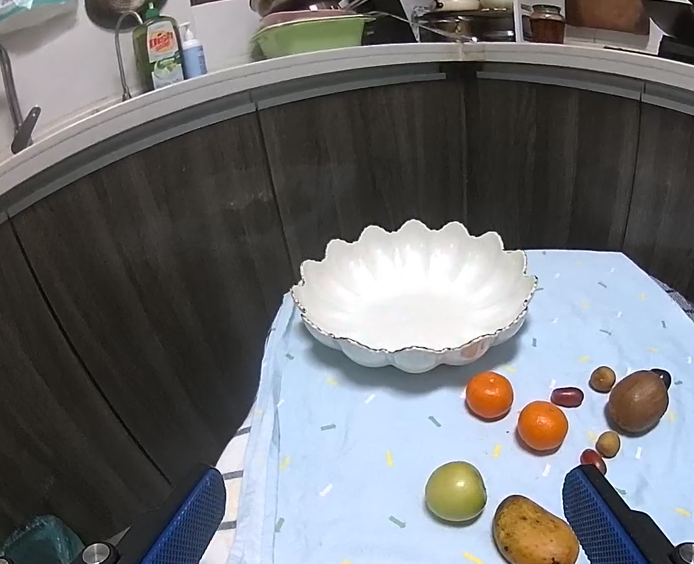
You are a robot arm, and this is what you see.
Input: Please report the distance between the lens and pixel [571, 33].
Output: 94 cm, roughly.
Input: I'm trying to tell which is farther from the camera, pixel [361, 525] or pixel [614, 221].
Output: Pixel [614, 221].
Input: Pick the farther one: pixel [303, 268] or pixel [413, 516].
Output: Pixel [303, 268] is deeper.
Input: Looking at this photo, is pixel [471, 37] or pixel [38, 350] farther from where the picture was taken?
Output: The farther one is pixel [471, 37].
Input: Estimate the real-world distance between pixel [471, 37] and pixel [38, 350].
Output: About 131 cm, straight-line.
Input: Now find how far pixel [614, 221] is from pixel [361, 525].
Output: My estimate is 63 cm.
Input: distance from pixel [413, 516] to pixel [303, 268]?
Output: Roughly 33 cm.
